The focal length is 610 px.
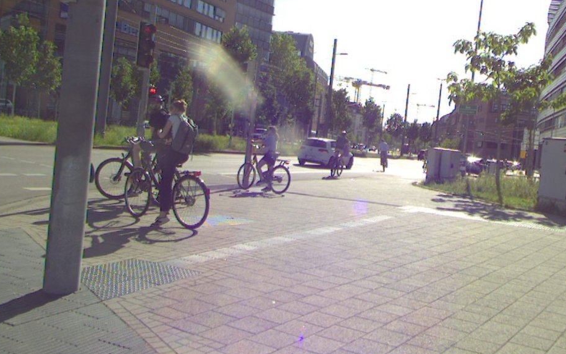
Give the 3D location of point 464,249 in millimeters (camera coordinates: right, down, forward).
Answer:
(2646, 1015, 8624)

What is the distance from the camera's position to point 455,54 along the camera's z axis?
20.7 m

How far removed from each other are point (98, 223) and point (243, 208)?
3.48 metres

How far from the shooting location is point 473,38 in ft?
67.3

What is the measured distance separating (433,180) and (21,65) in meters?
30.5

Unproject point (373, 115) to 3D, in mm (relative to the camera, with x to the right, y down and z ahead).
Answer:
(9893, -6424, 65139)

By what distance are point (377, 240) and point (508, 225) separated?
4.33 metres

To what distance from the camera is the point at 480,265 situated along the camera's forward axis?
750cm

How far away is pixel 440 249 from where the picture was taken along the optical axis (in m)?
8.53

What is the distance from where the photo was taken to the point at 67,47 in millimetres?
5016

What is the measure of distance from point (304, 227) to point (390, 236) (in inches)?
52.9

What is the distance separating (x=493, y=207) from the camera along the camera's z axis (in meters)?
15.5

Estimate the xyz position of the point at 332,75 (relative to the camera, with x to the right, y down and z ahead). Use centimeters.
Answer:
(438, -847, 5256)

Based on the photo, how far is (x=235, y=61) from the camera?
108 ft

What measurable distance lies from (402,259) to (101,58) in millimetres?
4255

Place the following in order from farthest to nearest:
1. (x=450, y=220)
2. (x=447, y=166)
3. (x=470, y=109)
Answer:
(x=470, y=109)
(x=447, y=166)
(x=450, y=220)

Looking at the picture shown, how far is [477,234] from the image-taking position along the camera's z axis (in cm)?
1032

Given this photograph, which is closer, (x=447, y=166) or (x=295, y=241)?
(x=295, y=241)

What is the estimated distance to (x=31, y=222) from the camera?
8.45 metres

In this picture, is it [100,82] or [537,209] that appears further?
[537,209]

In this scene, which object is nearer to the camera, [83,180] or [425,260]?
[83,180]

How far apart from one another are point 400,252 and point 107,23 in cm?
464

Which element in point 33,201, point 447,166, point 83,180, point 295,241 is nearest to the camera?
point 83,180
